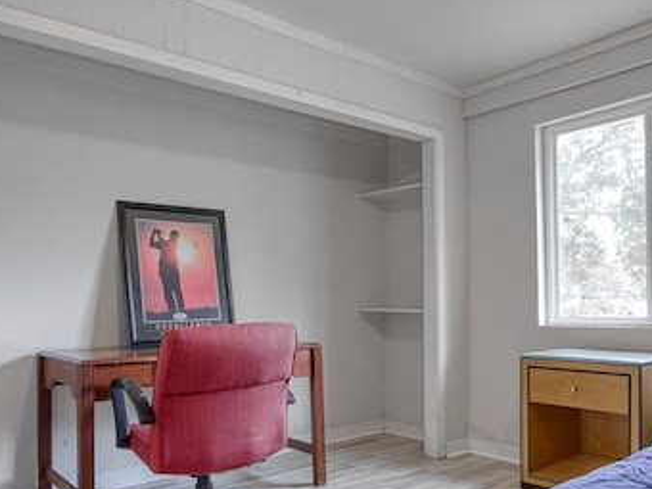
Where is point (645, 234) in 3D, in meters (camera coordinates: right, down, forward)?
(1.79, -0.05, 3.34)

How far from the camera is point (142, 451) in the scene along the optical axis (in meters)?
2.43

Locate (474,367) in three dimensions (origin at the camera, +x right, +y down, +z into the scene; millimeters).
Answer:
(1020, 842, 4048)

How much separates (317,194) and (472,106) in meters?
1.23

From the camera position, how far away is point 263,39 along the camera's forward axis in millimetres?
3262

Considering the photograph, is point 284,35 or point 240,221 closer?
point 284,35

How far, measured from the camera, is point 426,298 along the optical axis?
13.2 feet

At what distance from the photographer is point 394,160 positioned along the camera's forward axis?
4852mm

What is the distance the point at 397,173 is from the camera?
482cm

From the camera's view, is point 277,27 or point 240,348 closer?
point 240,348

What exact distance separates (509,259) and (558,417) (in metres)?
1.06

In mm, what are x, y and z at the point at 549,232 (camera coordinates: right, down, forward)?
(1405, -65, 3780)

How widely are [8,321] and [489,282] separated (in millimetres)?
2838

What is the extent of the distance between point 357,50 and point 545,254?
65.9 inches

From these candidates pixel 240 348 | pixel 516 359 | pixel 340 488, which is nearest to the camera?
pixel 240 348

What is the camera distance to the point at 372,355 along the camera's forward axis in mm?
4605

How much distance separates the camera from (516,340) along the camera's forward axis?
3.81 metres

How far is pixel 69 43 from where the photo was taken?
265 centimetres

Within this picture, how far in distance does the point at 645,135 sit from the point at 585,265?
0.80 m

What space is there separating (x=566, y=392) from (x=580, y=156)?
149cm

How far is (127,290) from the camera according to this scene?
3.44 meters

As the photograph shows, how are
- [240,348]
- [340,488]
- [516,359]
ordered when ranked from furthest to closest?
[516,359] → [340,488] → [240,348]
